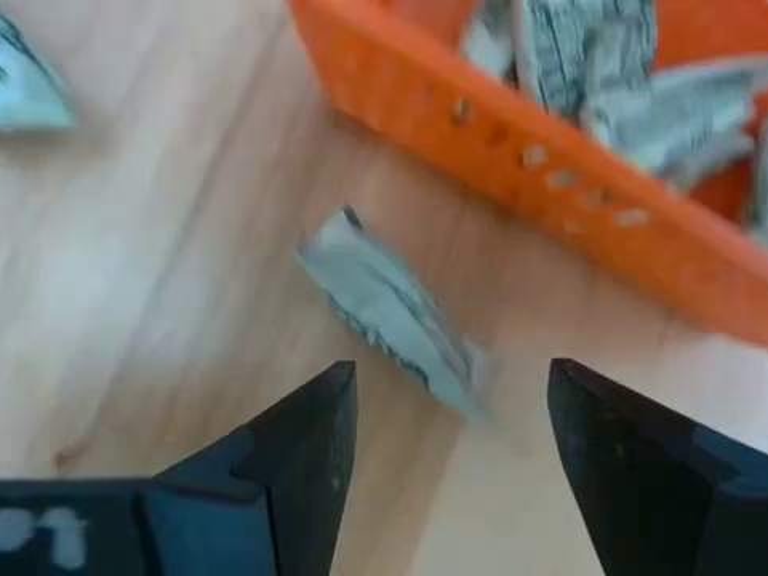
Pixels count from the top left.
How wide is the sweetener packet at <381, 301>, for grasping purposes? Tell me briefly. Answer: Around 16 mm, I'd say.
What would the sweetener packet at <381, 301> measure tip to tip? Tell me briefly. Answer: 59 mm, roughly.
